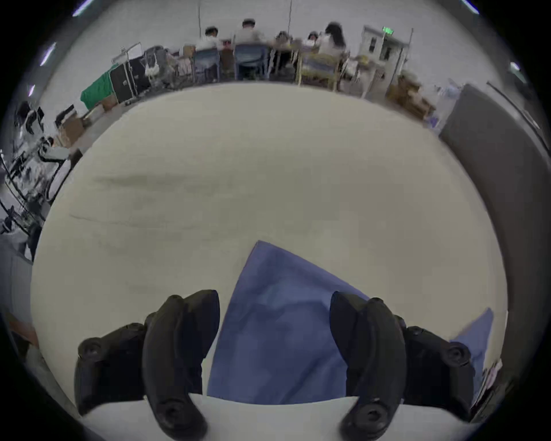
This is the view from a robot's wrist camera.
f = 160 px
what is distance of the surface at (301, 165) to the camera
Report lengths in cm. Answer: The depth is 28.5 cm.
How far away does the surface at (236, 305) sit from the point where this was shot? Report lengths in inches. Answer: Maybe 6.3 in.
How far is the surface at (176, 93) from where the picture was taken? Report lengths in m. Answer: The depth is 0.620 m.
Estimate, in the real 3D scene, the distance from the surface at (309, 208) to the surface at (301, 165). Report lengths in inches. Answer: They're about 3.8 in apart.
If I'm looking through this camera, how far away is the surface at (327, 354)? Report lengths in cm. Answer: 13.7 cm.
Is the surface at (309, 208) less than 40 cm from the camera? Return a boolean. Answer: true
